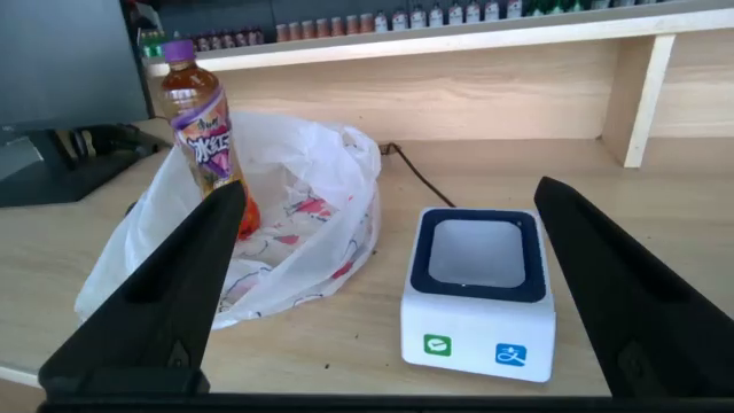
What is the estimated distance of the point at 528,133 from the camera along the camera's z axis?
60.8 cm

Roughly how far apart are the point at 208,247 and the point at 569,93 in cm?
61.2

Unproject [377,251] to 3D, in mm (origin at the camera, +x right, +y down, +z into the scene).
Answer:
(16, 45, 402)

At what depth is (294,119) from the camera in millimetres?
539

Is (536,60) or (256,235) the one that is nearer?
(256,235)

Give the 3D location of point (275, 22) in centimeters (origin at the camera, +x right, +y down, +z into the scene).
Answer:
(-47.4, -101.9, 205.1)

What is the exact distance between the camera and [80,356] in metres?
0.06

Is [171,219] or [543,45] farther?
[543,45]

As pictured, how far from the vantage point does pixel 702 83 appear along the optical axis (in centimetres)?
50.2

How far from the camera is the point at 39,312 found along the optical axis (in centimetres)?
39.4

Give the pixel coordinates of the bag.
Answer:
(301, 240)

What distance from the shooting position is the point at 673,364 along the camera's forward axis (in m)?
0.07

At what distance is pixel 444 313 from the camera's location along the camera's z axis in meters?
0.25

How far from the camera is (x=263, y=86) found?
696 millimetres

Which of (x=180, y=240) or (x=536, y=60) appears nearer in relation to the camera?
(x=180, y=240)

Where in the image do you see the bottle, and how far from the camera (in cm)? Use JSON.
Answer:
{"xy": [203, 135], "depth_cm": 39.5}

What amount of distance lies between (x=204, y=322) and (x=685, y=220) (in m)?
0.47

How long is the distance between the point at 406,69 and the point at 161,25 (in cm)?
195.6

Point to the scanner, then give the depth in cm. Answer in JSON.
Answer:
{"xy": [479, 291], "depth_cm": 25.7}

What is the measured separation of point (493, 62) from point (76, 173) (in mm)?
778
